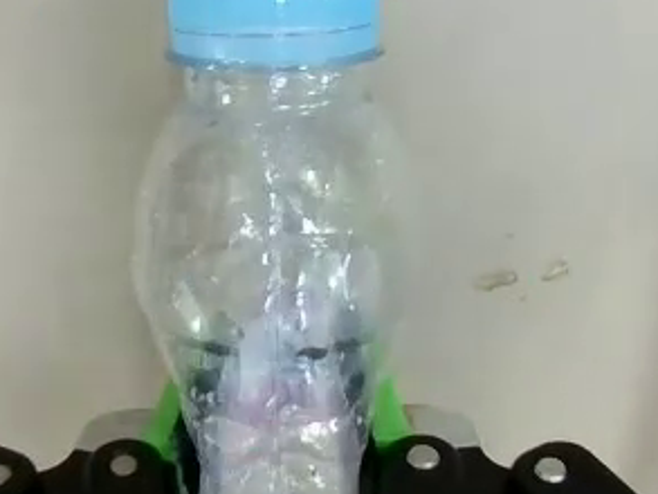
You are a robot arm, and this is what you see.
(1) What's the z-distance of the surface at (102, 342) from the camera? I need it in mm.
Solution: 175 mm
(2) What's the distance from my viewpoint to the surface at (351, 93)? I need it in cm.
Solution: 11.2 cm
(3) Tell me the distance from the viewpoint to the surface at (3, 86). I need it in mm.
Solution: 149 mm
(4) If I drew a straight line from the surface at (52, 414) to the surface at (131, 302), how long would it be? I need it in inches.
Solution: 1.5 in
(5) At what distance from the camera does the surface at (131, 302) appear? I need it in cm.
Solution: 17.1 cm
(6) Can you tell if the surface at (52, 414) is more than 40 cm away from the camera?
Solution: no
